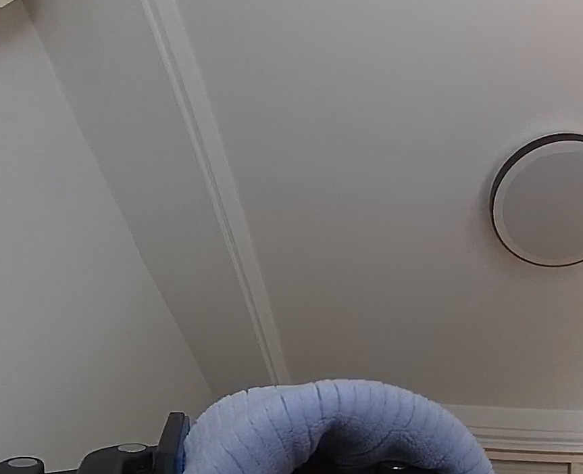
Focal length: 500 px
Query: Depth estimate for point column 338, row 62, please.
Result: Estimated at 52.6 inches.
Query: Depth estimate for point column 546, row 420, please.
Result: Estimated at 81.9 inches.
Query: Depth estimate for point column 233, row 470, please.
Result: Estimated at 3.0 inches.
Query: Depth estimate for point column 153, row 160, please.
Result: Estimated at 60.7 inches.
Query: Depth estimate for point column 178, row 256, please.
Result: Estimated at 71.4 inches.
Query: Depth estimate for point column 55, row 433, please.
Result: Estimated at 50.4 inches.
